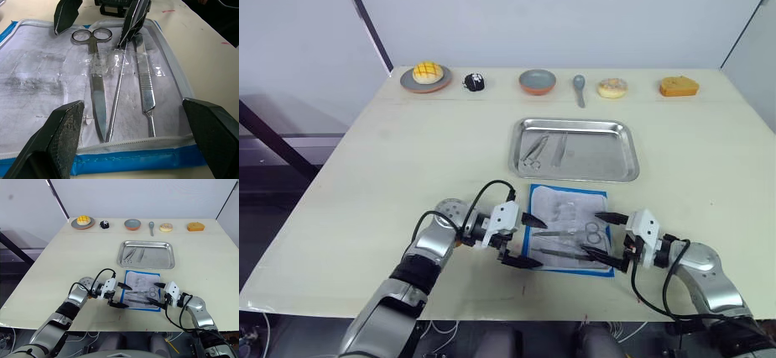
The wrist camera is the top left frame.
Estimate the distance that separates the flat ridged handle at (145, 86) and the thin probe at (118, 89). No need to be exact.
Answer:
The flat ridged handle at (145, 86) and the thin probe at (118, 89) sit about 2cm from each other.
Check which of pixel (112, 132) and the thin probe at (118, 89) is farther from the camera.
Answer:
Of the pair pixel (112, 132) and the thin probe at (118, 89), the one farther out is the thin probe at (118, 89).
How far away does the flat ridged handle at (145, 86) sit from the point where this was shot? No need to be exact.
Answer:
Seen from the camera, the flat ridged handle at (145, 86) lies at a depth of 11cm.
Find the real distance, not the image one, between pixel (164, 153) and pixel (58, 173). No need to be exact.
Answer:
In the real scene, pixel (164, 153) and pixel (58, 173) are separated by 5cm, point to point.
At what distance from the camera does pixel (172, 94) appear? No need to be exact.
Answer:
From where the picture was taken, pixel (172, 94) is about 11cm away.
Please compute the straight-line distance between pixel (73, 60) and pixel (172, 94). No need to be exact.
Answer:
The vector from pixel (73, 60) to pixel (172, 94) has a length of 9cm.
